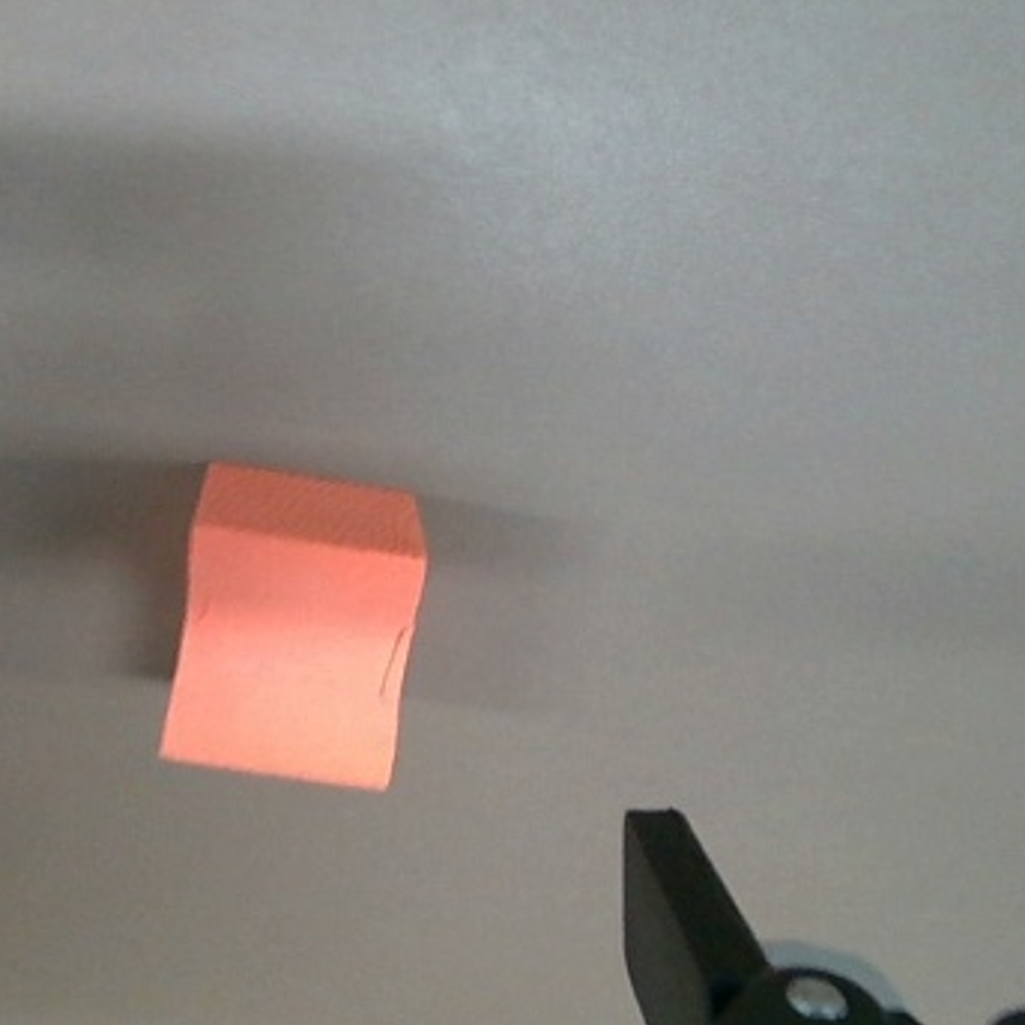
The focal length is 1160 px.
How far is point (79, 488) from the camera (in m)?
0.331
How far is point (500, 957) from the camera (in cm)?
36.8
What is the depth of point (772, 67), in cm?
30.9
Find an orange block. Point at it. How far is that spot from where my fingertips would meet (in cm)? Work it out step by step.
Where the fingertips would meet: pixel (287, 838), depth ~ 16.4 cm
Orange block: pixel (294, 629), depth ~ 28.6 cm
Ahead = object depth - fingertip depth = 28.6 - 16.4 = 12.2 cm
Right of the fingertips ~ -0.6 cm
Down from the fingertips ~ -0.7 cm
Straight-line distance = sqrt(ahead**2 + right**2 + down**2) = sqrt(12.2**2 + (-0.6)**2 + (-0.7)**2) = 12.2 cm
